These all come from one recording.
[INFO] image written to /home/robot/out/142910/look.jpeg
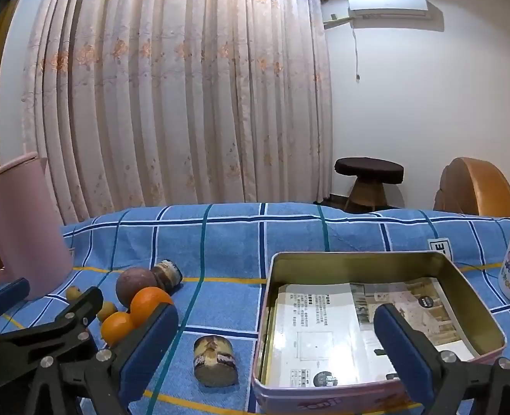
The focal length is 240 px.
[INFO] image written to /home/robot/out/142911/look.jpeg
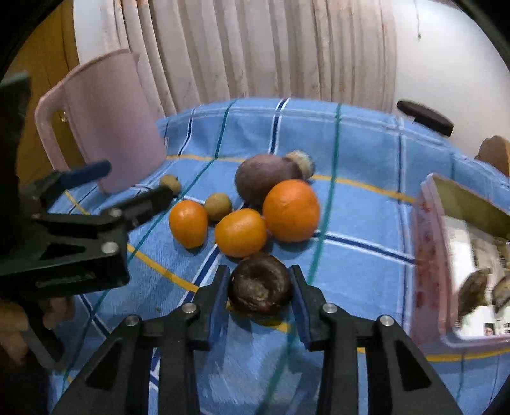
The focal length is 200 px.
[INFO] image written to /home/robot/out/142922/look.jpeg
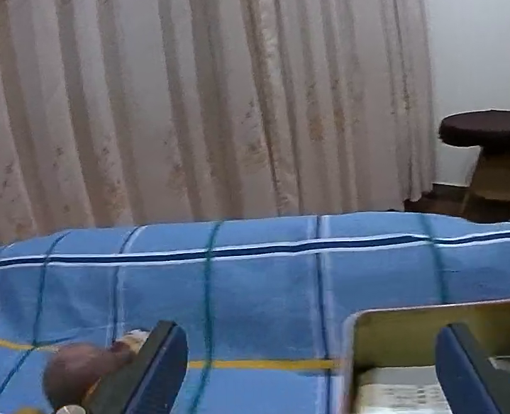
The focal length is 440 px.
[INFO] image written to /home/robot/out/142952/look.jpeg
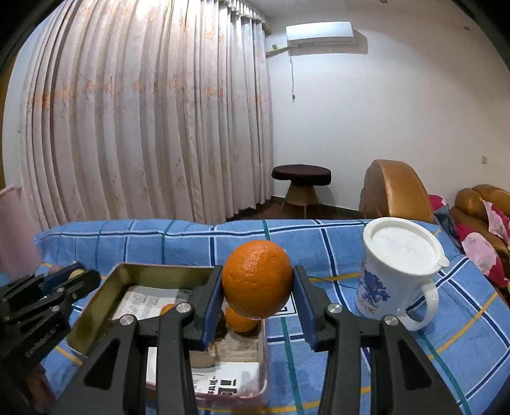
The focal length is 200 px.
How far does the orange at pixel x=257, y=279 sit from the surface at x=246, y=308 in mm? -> Roughly 18 mm
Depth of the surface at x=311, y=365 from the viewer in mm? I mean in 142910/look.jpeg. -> Roughly 155 mm
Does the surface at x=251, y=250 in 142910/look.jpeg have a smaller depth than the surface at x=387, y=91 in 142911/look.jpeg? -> Yes
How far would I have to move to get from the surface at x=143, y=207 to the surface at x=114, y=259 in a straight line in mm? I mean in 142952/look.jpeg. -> Roughly 1005 mm
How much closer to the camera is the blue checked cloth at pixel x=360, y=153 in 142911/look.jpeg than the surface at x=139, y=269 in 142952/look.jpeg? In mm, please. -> 35 mm
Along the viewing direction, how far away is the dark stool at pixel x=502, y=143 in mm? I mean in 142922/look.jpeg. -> Roughly 1622 mm
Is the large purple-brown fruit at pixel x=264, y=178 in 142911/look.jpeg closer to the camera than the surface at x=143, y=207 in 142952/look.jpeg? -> Yes
